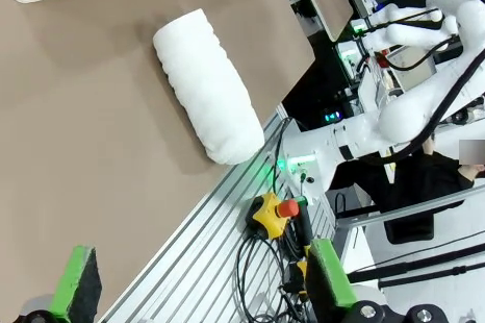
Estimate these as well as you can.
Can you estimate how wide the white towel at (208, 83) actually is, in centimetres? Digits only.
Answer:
8.7
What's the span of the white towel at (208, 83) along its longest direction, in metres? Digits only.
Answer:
0.208
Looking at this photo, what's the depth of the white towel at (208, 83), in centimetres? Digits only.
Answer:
48.3
